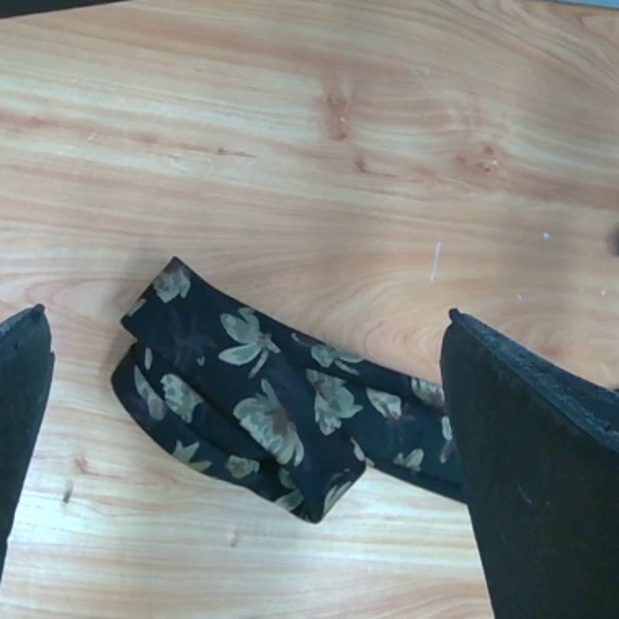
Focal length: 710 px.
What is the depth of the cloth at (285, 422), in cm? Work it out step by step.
Physical span ≈ 7.8 cm
Opposite edges: (253, 490), (324, 343)
Span in the image = √((324 − 253)² + (490 − 343)²) = 163 px
Depth = focal length × physical span ÷ span in the image = 710 × 7.8 ÷ 163 = 34.0 cm
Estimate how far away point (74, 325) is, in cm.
34.0
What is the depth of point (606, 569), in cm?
8.1
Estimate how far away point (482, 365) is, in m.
0.12
